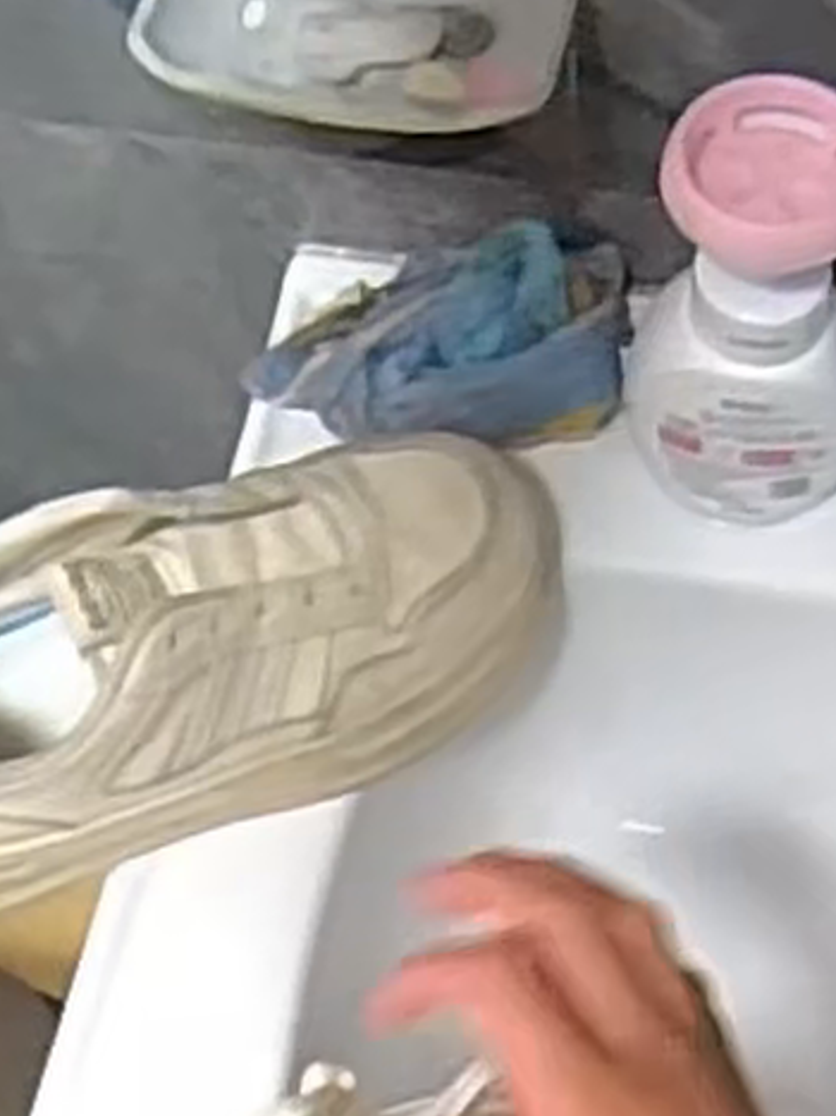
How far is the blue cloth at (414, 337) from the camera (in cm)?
67.2
